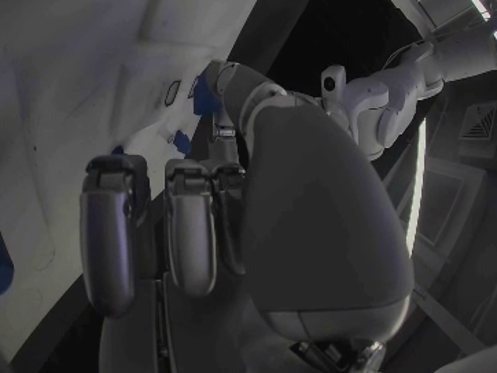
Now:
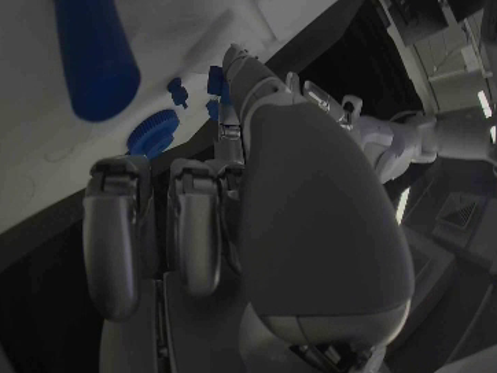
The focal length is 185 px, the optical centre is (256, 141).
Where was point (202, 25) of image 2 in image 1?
[101, 99]
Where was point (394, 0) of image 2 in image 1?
out of view
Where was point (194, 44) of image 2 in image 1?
[107, 117]
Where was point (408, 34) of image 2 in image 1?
out of view
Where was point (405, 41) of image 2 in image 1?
out of view
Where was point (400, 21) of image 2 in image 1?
out of view
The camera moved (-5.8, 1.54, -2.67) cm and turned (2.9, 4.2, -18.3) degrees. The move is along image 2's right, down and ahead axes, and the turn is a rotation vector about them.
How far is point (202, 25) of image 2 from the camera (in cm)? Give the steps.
In image 1: (101, 99)
Lens distortion: too large to triangulate
Depth ≈ 11.4 cm
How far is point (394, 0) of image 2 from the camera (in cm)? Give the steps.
In image 1: out of view, so can't triangulate
Depth ≈ 100.4 cm
